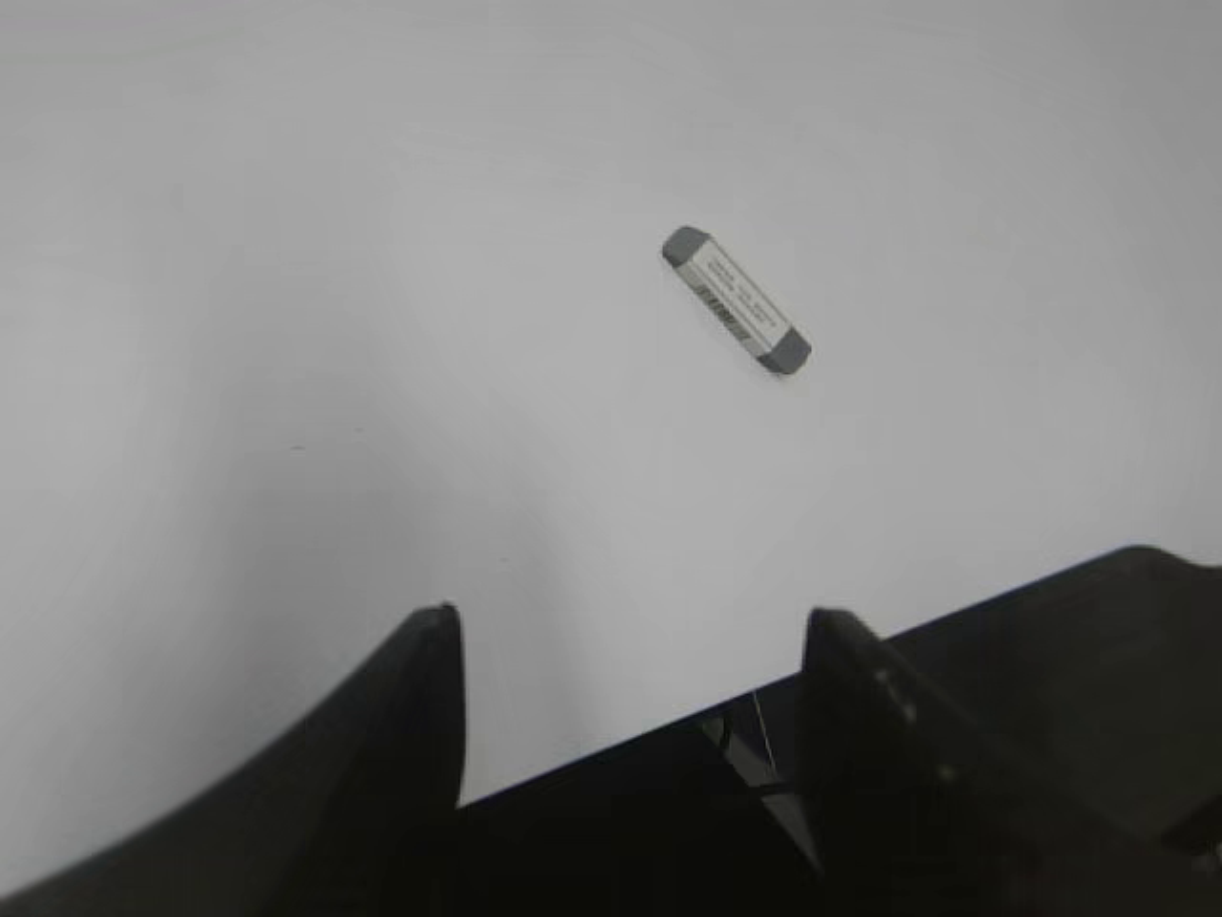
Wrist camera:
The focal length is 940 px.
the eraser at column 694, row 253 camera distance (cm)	32.8
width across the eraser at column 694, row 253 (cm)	1.7
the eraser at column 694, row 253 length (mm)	66
